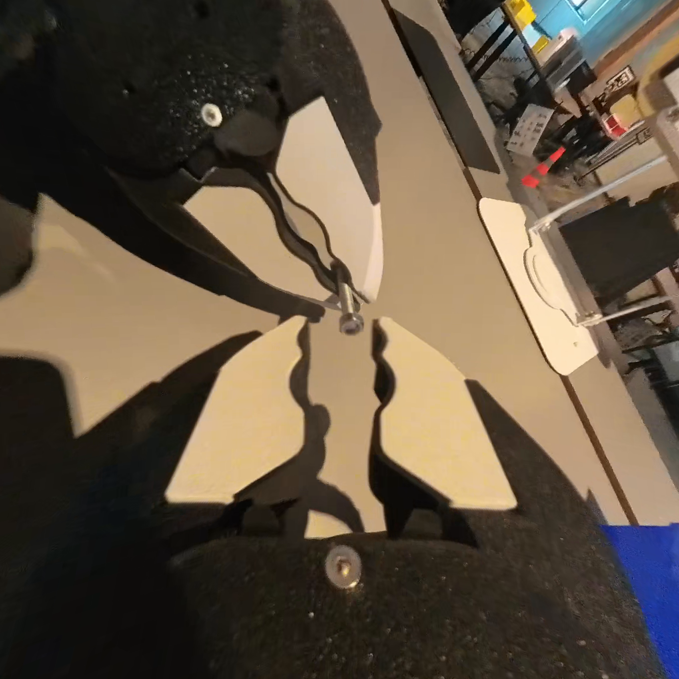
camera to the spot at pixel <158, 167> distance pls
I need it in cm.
11.0 cm or so.

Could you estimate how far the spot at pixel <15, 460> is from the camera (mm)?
It's 111 mm away.

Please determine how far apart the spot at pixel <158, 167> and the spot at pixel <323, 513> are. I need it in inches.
Around 6.4 in, point to point.

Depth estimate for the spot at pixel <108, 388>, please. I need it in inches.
Looks like 5.2 in.

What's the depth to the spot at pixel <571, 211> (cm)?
I'd say 494.9 cm.

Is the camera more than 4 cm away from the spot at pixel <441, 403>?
yes

